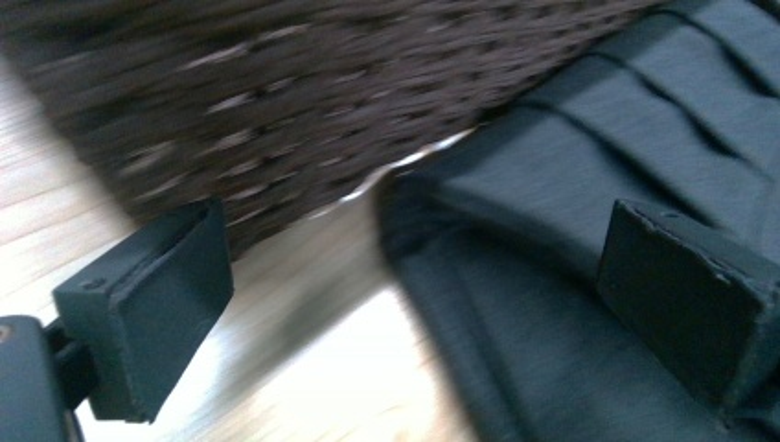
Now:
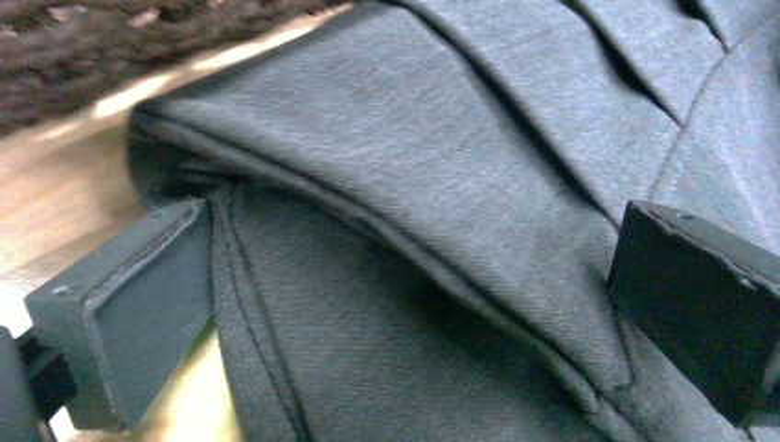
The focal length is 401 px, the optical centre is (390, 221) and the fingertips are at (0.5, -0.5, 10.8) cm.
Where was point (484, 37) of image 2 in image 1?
[608, 124]
